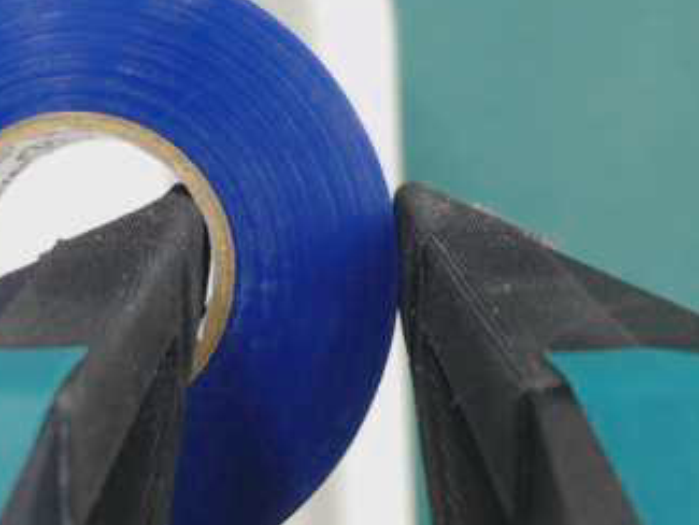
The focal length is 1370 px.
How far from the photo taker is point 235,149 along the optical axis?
0.141 metres

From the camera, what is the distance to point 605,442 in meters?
0.089

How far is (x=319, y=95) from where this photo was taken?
0.465 ft

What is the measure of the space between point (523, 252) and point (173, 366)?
3.4 centimetres

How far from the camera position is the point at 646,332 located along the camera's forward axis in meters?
0.109

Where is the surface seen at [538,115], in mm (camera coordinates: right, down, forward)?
(33, -26, 243)

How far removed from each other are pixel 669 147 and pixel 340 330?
0.116 metres

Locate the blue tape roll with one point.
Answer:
(74,224)

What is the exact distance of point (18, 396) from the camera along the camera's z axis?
0.277ft

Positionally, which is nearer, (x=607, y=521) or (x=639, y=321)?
(x=607, y=521)

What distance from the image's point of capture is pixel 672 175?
9.47 inches

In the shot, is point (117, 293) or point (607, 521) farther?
point (117, 293)

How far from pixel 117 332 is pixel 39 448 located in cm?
2.0

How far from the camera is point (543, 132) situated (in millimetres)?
242

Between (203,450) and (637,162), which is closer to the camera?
(203,450)

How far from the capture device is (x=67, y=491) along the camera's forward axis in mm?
86

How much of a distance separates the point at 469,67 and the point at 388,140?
4.8 cm

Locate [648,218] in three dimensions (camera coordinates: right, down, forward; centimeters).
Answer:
(5.1, -0.8, 24.0)
